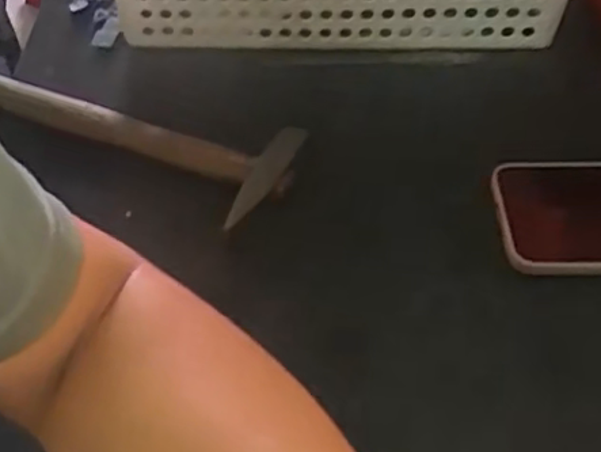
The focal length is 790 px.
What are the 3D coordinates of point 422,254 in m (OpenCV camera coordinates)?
(0.072, 0.016, 0.481)

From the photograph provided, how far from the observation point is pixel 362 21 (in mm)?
557

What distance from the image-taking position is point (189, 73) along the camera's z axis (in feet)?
1.909

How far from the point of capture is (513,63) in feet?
1.918

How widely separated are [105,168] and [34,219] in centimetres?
21.2

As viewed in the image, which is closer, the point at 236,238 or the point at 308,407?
the point at 308,407

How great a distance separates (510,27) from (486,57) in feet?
0.087

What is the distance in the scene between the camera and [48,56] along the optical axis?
0.578 metres

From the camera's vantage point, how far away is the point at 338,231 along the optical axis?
491mm

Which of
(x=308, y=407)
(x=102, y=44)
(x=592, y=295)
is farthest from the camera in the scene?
(x=102, y=44)

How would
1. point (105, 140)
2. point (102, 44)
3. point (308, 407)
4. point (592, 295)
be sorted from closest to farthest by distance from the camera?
point (308, 407), point (592, 295), point (105, 140), point (102, 44)

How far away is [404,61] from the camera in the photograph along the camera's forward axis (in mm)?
578

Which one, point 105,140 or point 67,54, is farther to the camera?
point 67,54

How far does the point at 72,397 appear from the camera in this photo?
12.52 inches

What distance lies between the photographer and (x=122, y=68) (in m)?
0.582

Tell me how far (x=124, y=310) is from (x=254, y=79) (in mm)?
296

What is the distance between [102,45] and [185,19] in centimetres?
7.2

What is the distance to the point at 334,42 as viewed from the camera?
1.873 feet

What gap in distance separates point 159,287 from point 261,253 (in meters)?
0.131

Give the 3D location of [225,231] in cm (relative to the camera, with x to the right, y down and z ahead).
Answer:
(-4.5, 0.3, 47.2)

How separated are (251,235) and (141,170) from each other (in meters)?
0.085

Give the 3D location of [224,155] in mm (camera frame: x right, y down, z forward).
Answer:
(-48, -45, 495)

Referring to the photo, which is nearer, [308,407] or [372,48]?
[308,407]
